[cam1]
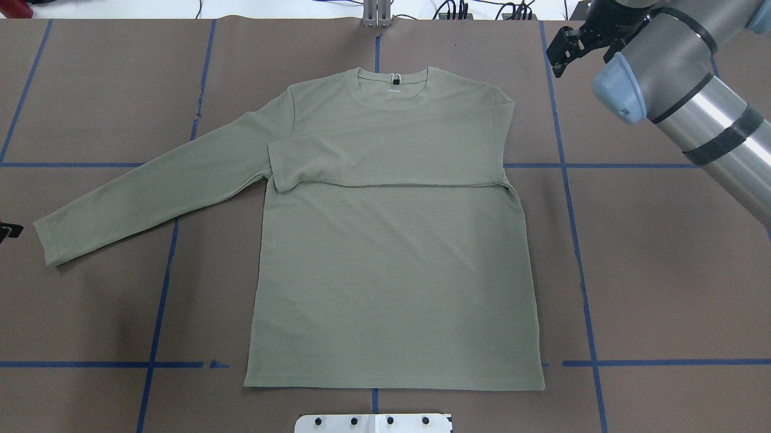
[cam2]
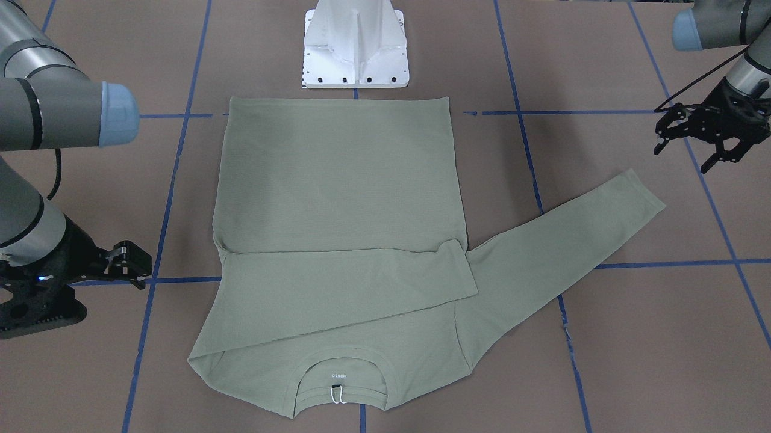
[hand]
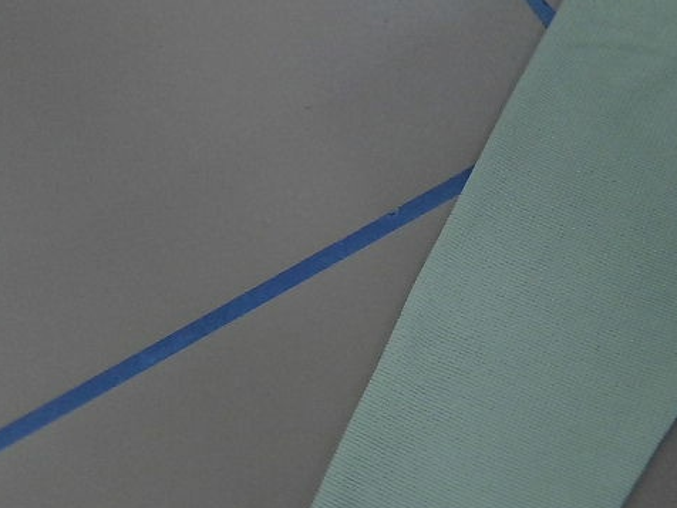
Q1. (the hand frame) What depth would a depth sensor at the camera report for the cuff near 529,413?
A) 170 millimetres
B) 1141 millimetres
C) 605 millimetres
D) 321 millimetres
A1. D

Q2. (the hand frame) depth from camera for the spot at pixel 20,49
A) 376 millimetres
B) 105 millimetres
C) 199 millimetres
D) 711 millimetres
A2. A

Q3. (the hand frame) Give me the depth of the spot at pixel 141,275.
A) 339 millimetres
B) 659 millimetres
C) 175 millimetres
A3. A

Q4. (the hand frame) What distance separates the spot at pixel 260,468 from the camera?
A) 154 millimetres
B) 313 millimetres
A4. B

